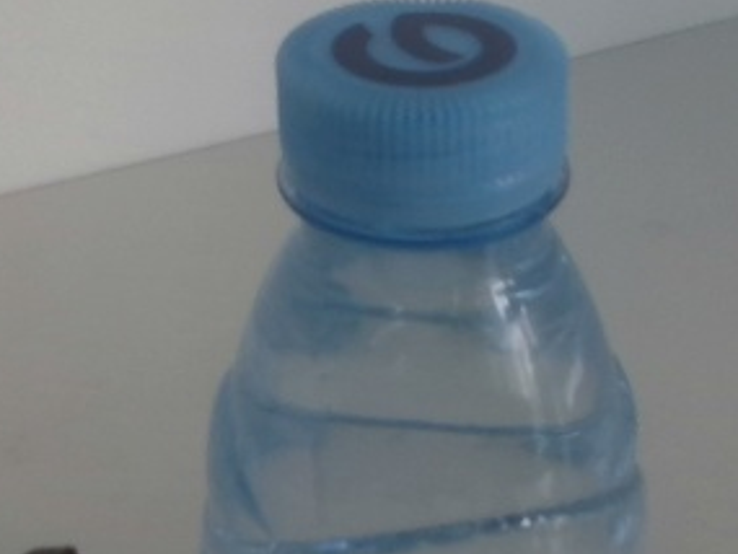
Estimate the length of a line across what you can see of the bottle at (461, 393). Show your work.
Actual size ≈ 12.3 cm
Opposite edges: (218, 393), (630, 393)
Size in the image = 630 − 218 = 412 px
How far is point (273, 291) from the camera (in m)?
0.402
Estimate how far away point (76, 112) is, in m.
0.451
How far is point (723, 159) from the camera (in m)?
0.484
